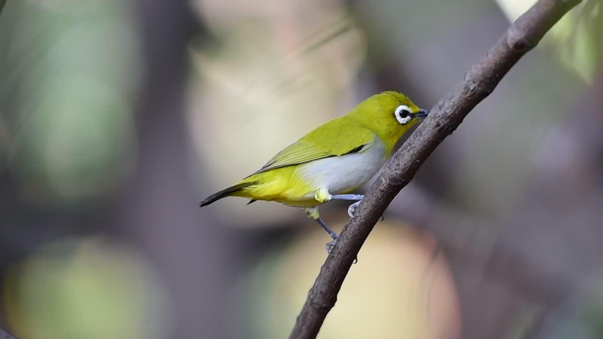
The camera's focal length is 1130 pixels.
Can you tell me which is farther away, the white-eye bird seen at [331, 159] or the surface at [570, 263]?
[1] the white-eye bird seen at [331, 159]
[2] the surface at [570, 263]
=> [2] the surface at [570, 263]
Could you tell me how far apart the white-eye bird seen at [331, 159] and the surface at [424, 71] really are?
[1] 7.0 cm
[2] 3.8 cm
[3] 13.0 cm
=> [3] 13.0 cm
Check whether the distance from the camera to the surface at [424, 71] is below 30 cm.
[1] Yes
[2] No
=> [2] No
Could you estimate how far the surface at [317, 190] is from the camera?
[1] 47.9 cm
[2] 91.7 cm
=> [1] 47.9 cm
